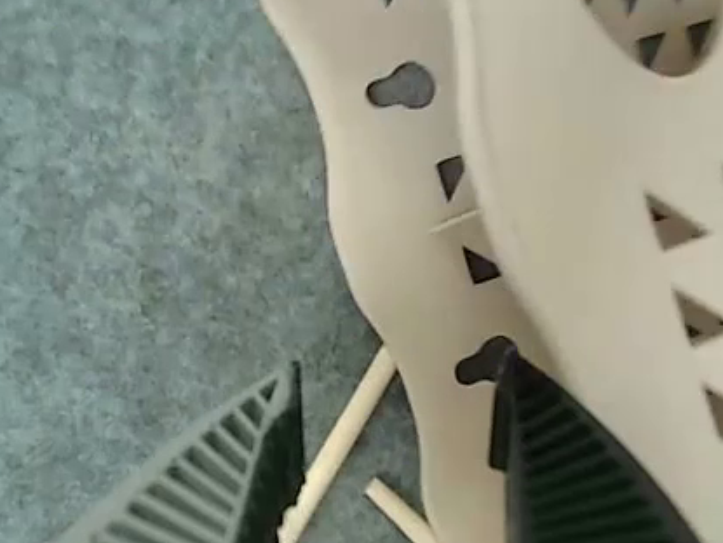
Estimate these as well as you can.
Please report how much more distance separates the camera from pixel (645, 0) than from pixel (81, 270). Answer in metres. Return JSON. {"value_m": 0.032}
Can you tell how far pixel (256, 479) is from the camera? Answer in metres. Return JSON. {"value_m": 0.104}
does pixel (68, 51) exceed 0.1 metres in distance from the camera
Return JSON. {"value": true}
Which is the more distant of pixel (166, 364) and pixel (600, 402)? Return JSON. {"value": "pixel (166, 364)"}
